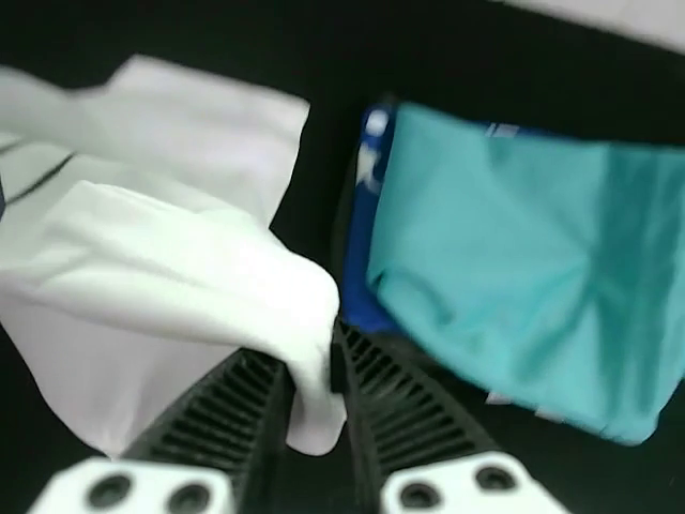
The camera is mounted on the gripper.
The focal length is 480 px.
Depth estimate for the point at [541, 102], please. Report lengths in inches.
13.7 inches
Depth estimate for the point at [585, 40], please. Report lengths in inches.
14.8 inches
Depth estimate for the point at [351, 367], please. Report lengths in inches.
4.4 inches
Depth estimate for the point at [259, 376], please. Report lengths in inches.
4.3 inches
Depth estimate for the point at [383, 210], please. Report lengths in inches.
9.4 inches
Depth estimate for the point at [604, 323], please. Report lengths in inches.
9.3 inches
